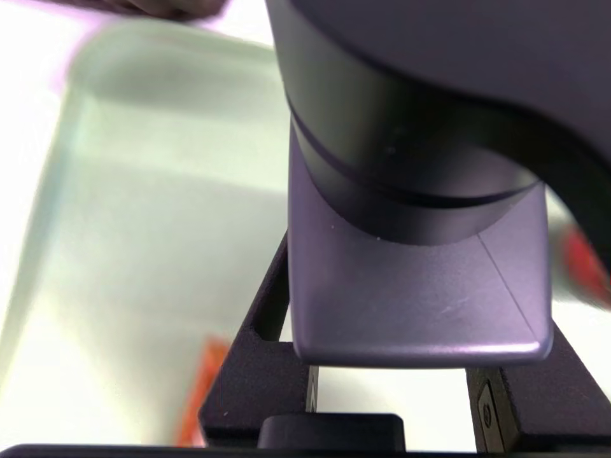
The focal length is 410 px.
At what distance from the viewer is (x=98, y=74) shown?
22.0cm

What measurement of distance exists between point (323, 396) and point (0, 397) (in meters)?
0.15

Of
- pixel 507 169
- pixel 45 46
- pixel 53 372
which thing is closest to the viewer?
pixel 507 169

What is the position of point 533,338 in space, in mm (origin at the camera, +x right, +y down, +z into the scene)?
(50, 24, 86)

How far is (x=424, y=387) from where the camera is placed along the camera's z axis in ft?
0.67

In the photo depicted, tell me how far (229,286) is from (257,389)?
10.9 centimetres

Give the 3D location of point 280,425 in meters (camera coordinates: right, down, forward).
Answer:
(-0.005, 0.042, 0.089)

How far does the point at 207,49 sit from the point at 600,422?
0.744 feet

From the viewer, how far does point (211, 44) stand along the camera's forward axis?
0.22 metres

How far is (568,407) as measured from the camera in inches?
3.59

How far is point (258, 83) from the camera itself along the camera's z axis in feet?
0.73

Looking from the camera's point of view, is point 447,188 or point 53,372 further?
point 53,372

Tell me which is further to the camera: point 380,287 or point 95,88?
point 95,88

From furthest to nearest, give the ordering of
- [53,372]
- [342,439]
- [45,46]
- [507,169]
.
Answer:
[45,46] > [53,372] > [342,439] > [507,169]

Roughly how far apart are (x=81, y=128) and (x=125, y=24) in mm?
57

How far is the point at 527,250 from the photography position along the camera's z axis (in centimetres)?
9.0

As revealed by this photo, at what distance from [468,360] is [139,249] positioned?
172mm

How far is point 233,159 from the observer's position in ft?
0.72

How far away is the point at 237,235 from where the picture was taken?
0.21 m

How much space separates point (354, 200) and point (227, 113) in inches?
6.18

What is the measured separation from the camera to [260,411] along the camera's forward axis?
0.326 feet

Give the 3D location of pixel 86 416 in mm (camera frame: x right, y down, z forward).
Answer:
(-101, 88, 202)
